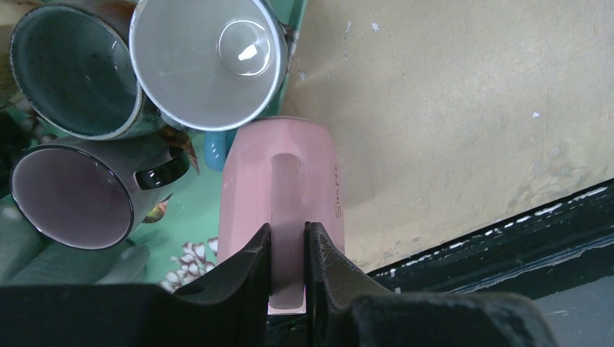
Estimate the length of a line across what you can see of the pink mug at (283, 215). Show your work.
Actual span ≈ 7.3 cm
Endpoints: (220, 215), (342, 215)
Apparent span = 342 − 220 = 122 px
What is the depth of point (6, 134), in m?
0.267
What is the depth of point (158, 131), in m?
0.268
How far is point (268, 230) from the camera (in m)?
0.132
